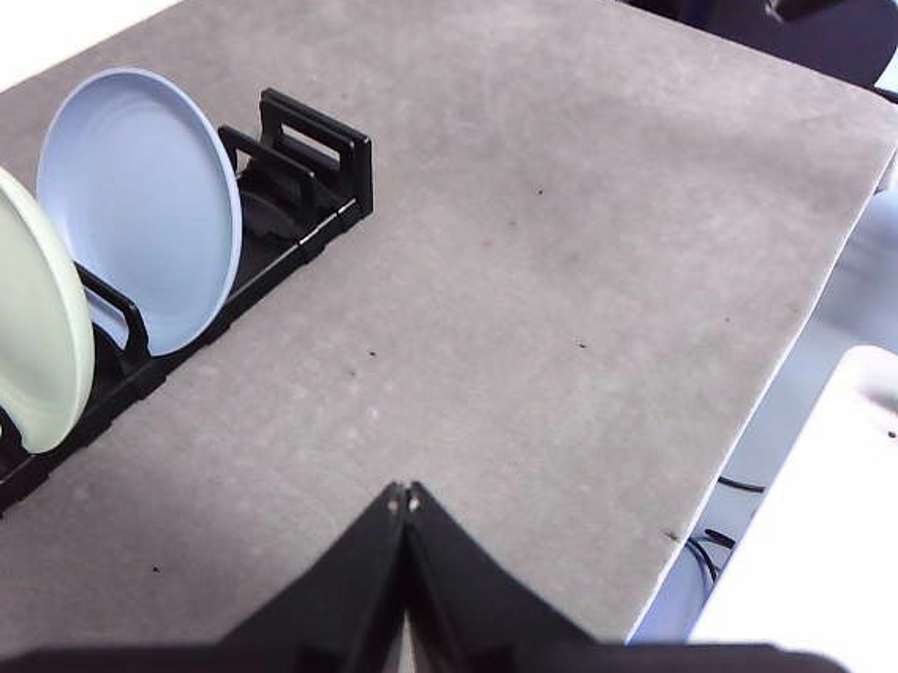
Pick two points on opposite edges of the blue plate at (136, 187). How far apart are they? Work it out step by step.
Actual size ≈ 18.6 cm
Edge pixels: (66, 98), (226, 293)
Apparent size = sqrt((226 - 66)^2 + (293 - 98)^2) = 252 px
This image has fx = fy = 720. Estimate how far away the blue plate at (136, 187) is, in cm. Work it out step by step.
Distance from the camera = focal length * actual size / apparent size = 720 * 18.6 / 252 = 53.1 cm
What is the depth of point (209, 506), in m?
0.48
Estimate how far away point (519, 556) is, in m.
0.46
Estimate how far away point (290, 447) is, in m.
0.50
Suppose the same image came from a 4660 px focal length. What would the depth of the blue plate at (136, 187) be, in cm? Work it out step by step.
Distance from the camera = focal length * actual size / apparent size = 4660 * 18.6 / 252 = 344.0 cm
